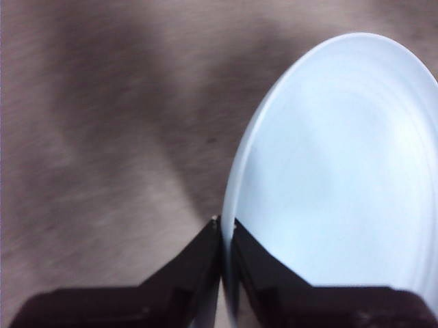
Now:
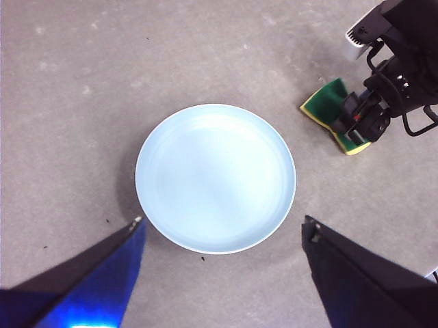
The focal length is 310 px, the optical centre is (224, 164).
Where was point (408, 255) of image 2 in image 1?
out of view
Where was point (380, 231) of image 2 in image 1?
out of view
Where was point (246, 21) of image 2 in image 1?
out of view
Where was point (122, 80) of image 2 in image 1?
out of view
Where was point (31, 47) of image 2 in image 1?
out of view
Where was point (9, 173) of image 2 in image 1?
out of view
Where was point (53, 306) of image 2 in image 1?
on the gripper
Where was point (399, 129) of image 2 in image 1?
out of view
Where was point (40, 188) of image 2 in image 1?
out of view
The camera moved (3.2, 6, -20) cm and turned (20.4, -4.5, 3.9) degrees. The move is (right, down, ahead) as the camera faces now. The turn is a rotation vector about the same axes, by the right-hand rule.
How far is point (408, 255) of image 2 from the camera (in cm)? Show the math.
Match in image 1: out of view, so can't triangulate
Depth ≈ 39.2 cm
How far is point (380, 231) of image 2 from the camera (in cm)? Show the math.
Match in image 1: out of view, so can't triangulate
Depth ≈ 40.1 cm
